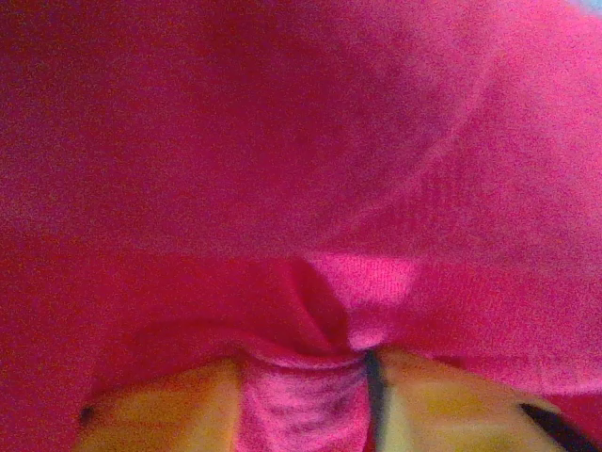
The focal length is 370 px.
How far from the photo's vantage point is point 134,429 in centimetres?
6.1

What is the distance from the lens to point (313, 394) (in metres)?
0.091

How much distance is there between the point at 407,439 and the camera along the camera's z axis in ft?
0.191

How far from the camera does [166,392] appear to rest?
0.240ft
